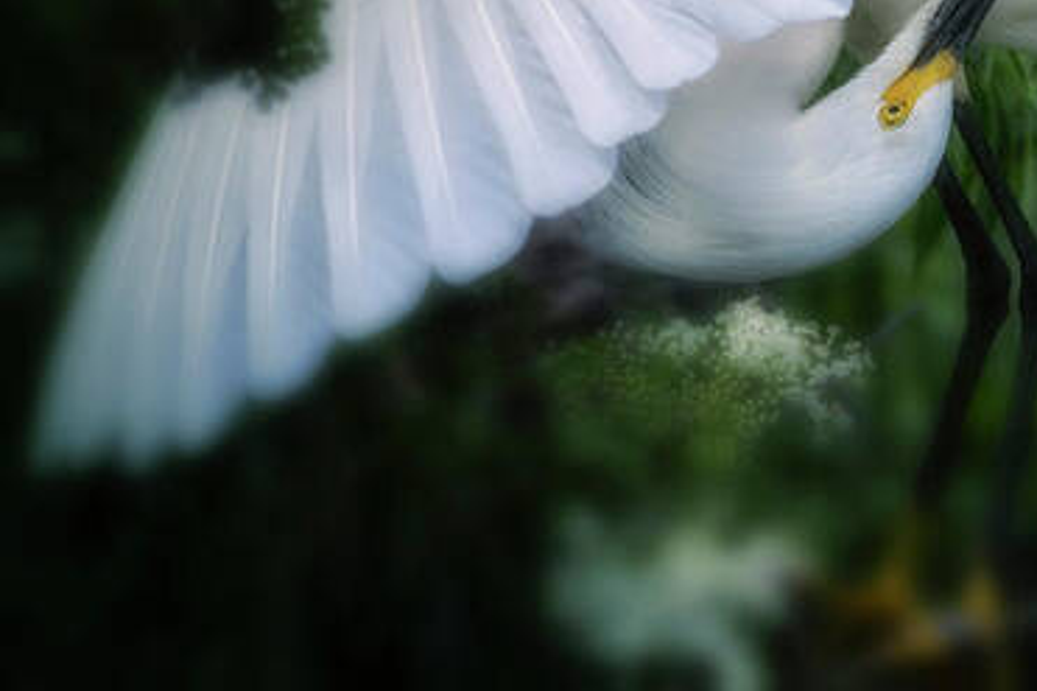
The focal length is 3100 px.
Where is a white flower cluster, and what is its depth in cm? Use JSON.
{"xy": [767, 356], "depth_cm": 140.9}
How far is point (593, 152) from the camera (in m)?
1.236
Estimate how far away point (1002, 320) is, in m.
1.622
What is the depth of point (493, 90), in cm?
128.7
